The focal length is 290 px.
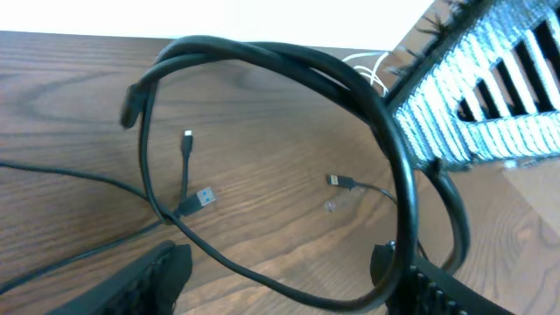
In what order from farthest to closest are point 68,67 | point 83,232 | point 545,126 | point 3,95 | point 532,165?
point 532,165 > point 68,67 > point 3,95 > point 83,232 > point 545,126

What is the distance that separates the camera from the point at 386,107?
67 millimetres

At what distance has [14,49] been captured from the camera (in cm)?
28.2

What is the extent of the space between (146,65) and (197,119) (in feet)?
0.319

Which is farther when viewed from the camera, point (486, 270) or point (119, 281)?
point (486, 270)

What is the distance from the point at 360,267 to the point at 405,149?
11.62 inches

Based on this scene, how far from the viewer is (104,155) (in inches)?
10.40

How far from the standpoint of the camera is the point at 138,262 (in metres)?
0.077

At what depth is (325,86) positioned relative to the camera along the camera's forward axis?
71mm

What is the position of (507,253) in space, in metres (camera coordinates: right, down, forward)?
(0.386, 0.164, 0.482)

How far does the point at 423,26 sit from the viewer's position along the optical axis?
2.375ft

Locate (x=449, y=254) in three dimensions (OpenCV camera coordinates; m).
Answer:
(0.243, 0.140, 0.410)

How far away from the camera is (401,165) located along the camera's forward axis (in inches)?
2.64

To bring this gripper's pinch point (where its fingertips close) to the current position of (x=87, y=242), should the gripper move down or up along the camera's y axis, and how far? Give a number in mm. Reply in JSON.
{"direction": "down", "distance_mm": 33}

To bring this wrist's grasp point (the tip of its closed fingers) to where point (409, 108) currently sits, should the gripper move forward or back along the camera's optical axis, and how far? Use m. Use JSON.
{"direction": "back", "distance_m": 0.030}

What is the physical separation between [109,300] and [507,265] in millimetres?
587

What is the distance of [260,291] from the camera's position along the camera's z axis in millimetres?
259

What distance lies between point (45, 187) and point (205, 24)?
296 mm

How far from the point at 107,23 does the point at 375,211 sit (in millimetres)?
416

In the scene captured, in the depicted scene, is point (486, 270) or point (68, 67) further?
point (486, 270)

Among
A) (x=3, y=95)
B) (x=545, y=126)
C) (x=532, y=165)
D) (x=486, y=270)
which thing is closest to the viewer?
(x=545, y=126)

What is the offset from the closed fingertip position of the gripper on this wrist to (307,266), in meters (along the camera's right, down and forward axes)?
(0.027, 0.079, 0.200)

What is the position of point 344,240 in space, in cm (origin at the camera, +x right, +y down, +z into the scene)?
(7.4, 9.8, 33.7)

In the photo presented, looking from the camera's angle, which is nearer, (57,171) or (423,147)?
(423,147)

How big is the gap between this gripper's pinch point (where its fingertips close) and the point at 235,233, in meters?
0.195

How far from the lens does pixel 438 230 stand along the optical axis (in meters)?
0.430

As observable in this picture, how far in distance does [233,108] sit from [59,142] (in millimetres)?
191
